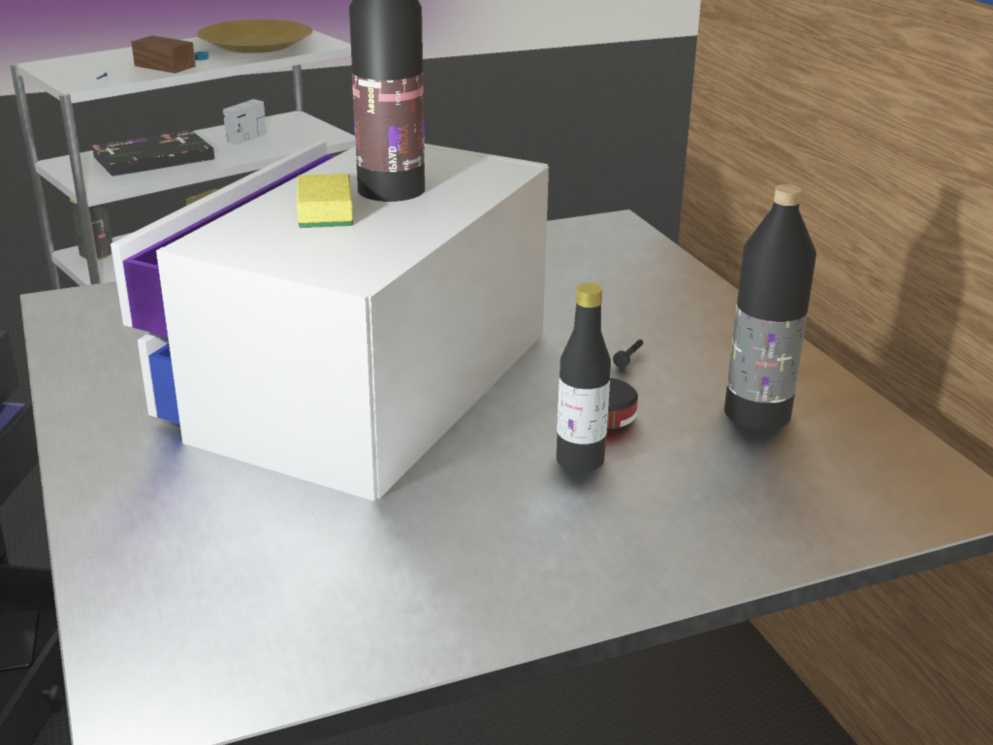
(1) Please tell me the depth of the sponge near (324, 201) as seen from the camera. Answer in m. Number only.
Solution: 1.42
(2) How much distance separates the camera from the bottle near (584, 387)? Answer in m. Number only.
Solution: 1.38
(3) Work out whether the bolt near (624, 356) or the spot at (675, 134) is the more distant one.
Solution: spot at (675, 134)
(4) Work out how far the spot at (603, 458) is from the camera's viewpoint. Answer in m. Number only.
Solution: 1.45
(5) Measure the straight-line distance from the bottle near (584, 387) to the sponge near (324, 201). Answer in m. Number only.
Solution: 0.38
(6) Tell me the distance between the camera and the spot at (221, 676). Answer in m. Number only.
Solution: 1.13
